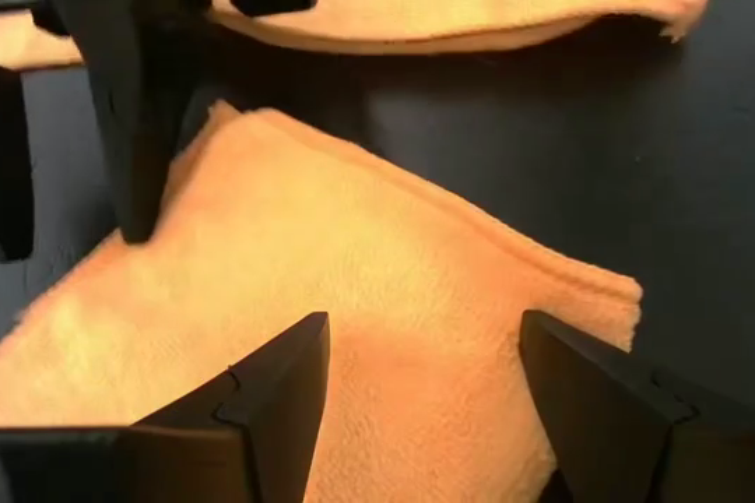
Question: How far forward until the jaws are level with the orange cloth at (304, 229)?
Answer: 44 millimetres

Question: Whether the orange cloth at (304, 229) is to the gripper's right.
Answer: no

